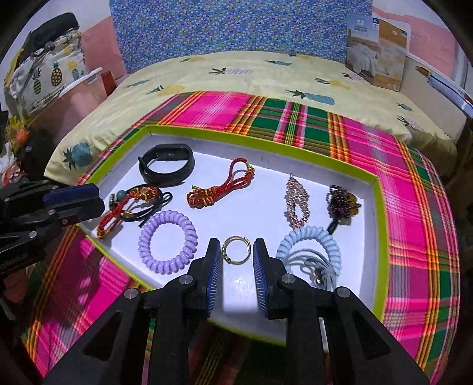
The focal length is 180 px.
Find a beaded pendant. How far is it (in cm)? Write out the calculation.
Position in the image: (297, 201)
Endpoints: (285, 201), (308, 201)
Size in the image = 308 - 285 = 23 px
Actual size ≈ 2.1 cm
Depth = focal length × actual size / size in the image = 180 × 2.1 / 23 = 16.4 cm
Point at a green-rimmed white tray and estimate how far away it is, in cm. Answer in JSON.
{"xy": [381, 237], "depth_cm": 10.5}
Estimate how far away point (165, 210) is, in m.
0.15
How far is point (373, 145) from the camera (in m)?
0.21
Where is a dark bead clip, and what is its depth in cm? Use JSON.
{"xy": [341, 203], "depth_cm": 13.4}
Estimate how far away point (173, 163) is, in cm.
20.0
